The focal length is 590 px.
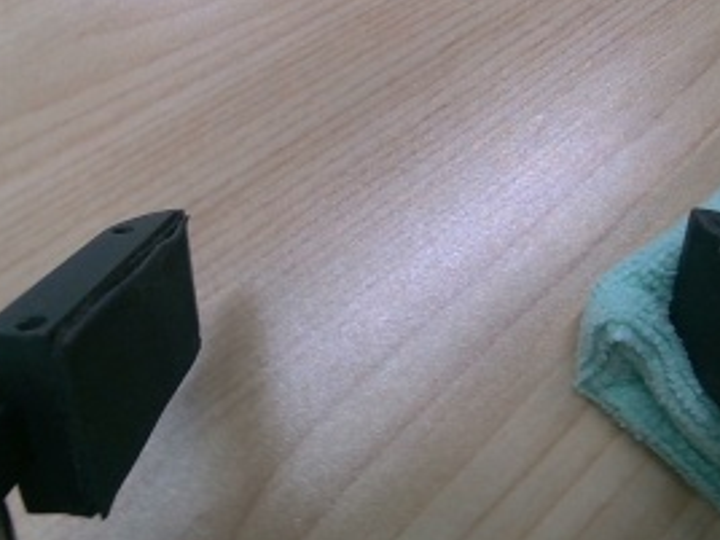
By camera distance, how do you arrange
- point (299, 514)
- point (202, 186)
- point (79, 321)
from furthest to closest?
1. point (202, 186)
2. point (299, 514)
3. point (79, 321)

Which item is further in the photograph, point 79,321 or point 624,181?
point 624,181

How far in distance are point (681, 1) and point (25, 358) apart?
0.495 feet

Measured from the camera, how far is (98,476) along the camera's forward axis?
0.07 metres

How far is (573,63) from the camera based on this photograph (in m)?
0.13

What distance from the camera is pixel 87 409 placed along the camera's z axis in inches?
2.72

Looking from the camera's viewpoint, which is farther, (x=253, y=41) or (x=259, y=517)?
(x=253, y=41)

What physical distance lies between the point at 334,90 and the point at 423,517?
0.09 meters

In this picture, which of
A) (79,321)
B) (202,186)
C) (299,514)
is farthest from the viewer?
(202,186)

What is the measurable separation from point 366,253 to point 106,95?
72mm

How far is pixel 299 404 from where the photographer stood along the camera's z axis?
107mm

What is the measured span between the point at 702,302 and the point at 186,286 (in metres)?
0.08

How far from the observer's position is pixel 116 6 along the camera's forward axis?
0.14 m

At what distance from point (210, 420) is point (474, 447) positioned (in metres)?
0.05

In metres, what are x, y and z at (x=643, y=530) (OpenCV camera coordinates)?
(0.047, 0.043, 0.095)

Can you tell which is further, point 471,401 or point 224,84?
point 224,84

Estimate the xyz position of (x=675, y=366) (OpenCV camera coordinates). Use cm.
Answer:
(4.8, 1.5, 8.6)

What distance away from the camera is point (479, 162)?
0.12m

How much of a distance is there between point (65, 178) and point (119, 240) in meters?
0.05

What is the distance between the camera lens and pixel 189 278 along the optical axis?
94mm

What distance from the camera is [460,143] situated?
0.12 m

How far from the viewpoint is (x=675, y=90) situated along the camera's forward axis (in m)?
0.12

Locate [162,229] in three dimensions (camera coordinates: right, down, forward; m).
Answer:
(-0.029, -0.006, 0.089)
